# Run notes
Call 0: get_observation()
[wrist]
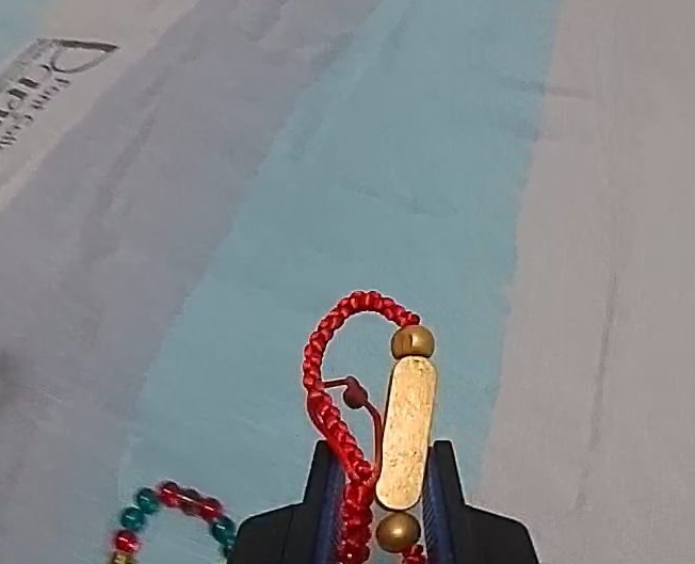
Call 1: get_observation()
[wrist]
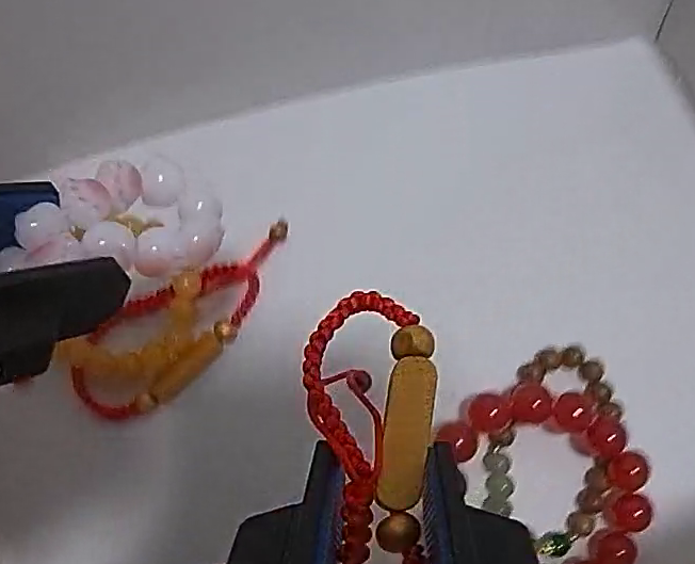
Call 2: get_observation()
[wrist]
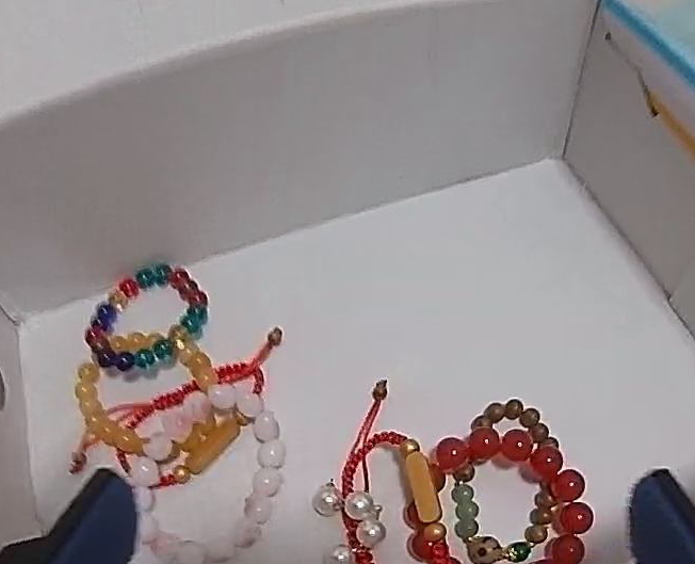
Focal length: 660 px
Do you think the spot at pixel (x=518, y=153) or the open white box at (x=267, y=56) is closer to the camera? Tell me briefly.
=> Going with the open white box at (x=267, y=56).
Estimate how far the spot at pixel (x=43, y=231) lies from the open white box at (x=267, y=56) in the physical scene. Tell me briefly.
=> Straight line: 13.2 cm.
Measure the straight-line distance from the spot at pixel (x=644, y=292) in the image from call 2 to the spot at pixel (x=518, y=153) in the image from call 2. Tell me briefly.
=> ~10.7 cm
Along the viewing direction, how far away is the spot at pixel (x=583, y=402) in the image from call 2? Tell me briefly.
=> About 28.1 cm from the camera.
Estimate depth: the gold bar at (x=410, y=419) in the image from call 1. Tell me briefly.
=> About 11.7 cm.
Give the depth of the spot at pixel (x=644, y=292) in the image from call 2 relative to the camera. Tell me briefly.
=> 31.6 cm, roughly.
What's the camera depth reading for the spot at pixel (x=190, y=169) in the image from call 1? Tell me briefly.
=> Approximately 25.8 cm.
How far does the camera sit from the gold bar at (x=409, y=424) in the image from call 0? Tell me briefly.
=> Around 11.7 cm.
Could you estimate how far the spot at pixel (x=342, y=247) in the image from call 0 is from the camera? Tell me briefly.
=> Maybe 32.8 cm.
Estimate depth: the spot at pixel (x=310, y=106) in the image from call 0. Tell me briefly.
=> Roughly 40.6 cm.
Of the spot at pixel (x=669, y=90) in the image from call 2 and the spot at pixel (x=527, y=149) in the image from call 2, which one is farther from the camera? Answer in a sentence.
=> The farther one is the spot at pixel (x=527, y=149) in the image from call 2.
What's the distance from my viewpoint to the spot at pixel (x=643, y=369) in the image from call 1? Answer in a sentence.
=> That's 21.6 cm.
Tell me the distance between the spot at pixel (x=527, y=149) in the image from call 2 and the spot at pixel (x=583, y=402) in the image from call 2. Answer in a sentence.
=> That's roughly 15.4 cm.
